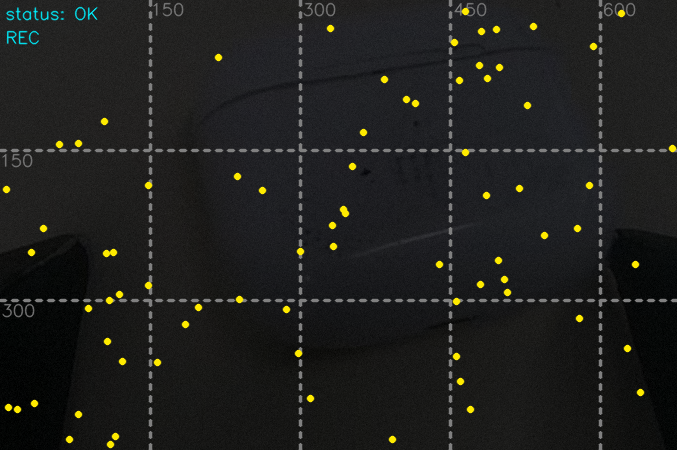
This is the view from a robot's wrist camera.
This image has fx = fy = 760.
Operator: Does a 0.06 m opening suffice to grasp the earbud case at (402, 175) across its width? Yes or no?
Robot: Yes.
